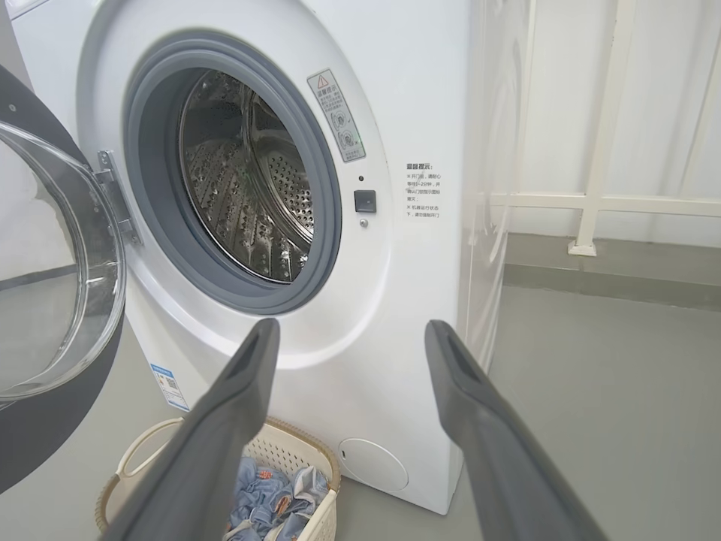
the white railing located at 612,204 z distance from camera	41.5 inches
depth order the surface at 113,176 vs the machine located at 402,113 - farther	The surface at 113,176
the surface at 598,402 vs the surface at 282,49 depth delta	14.1 inches
